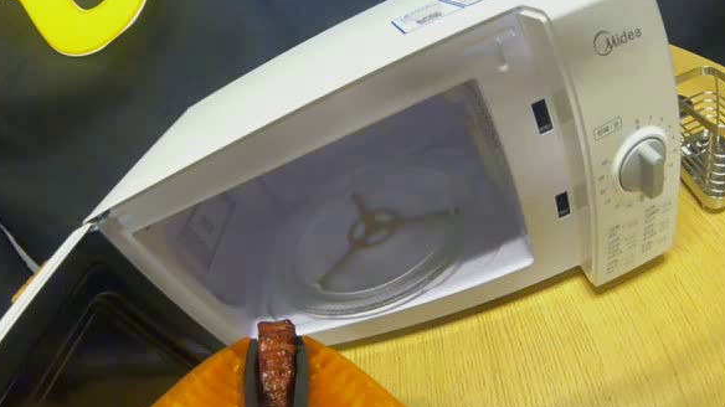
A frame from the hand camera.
**Question:** Report the depth value at the microwave near (339, 91). (in centimetres) Tell me briefly.
**Answer:** The microwave near (339, 91) sits 18.2 centimetres from the camera.

**Question:** How far is the surface at (586, 8) beyond the food near (277, 374) as seen from the camera? (in centimetres) Use a full sentence.
**Answer:** Relative to the camera, the surface at (586, 8) is deeper than the food near (277, 374) by 2.8 centimetres.

**Question:** Can you tell how much farther the camera is from the surface at (256, 37) than from the surface at (422, 289)? (in centimetres) Use a full sentence.
**Answer:** The distance from the camera to the surface at (256, 37) exceeds that to the surface at (422, 289) by 25.1 centimetres.

**Question:** Any idea how far the food near (277, 374) is from the microwave near (339, 91)? (in centimetres) Use a full sentence.
**Answer:** The food near (277, 374) and the microwave near (339, 91) are 13.9 centimetres apart.

**Question:** quick check: the surface at (523, 171) or the surface at (473, 263) closer to cam? Use a full sentence.
**Answer:** Out of the surface at (523, 171) and the surface at (473, 263), closest to the camera is the surface at (523, 171).

**Question:** The surface at (202, 318) and the surface at (119, 161): which of them is farther from the lens? Use a full sentence.
**Answer:** Between the surface at (202, 318) and the surface at (119, 161), the object deeper in the scene is the surface at (119, 161).

**Question:** How much distance lies between the surface at (202, 318) and the surface at (586, 8), point to point? (in centimetres) Use a full sentence.
**Answer:** From the surface at (202, 318) to the surface at (586, 8) it is 34.8 centimetres.

